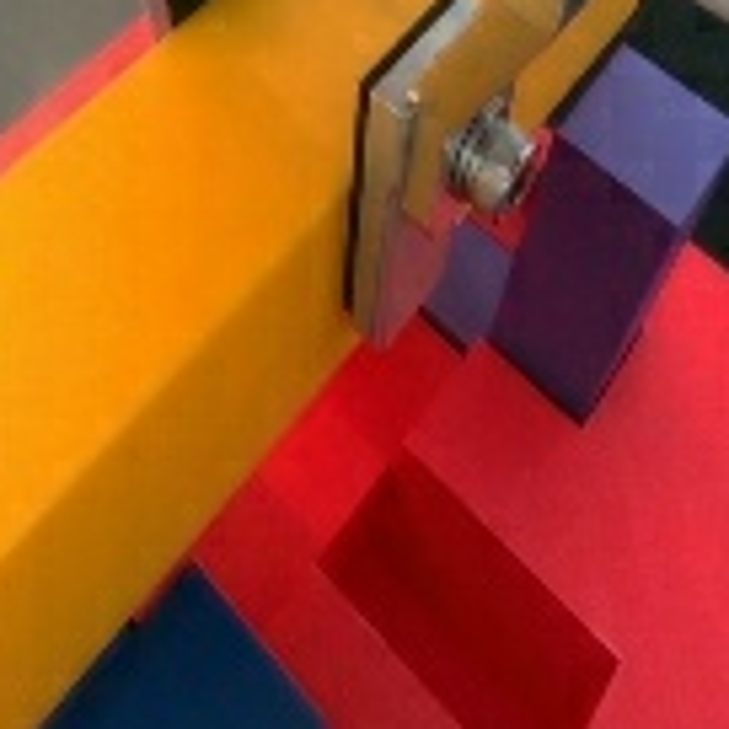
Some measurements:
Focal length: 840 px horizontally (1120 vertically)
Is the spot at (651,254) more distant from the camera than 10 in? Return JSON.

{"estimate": false}

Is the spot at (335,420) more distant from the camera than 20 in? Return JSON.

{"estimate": false}

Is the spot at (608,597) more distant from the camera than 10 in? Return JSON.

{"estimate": false}

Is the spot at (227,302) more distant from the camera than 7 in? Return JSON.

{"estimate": false}

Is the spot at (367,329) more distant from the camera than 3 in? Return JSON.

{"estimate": true}

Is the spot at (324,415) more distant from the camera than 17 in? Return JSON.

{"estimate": false}

